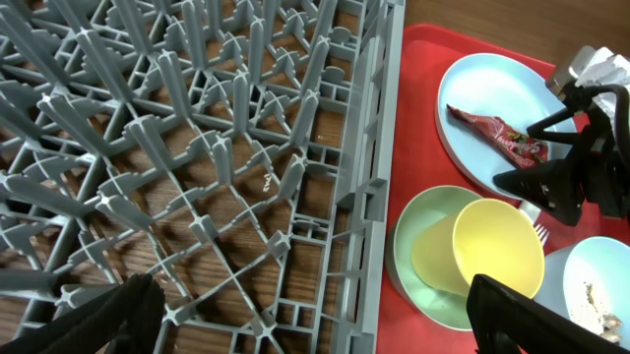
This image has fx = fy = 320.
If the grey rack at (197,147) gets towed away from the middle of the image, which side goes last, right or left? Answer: Right
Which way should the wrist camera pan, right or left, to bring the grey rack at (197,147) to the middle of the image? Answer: Left
